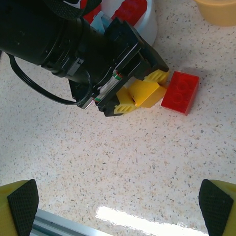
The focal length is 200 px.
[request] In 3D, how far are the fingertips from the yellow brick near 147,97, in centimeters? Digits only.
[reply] 17.7
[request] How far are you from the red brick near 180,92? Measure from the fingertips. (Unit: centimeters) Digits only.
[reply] 18.2
